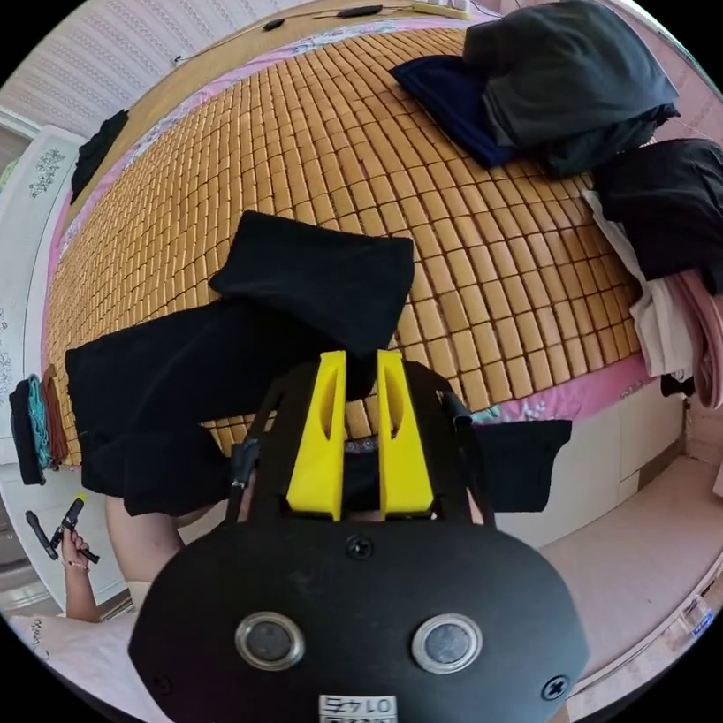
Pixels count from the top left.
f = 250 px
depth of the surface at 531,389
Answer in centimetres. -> 22.0 cm
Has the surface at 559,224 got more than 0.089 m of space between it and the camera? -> yes
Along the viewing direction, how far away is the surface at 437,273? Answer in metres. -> 0.240 m
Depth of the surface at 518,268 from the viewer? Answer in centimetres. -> 22.4 cm
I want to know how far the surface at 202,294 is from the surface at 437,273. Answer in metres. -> 0.306 m
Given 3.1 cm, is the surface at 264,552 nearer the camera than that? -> no
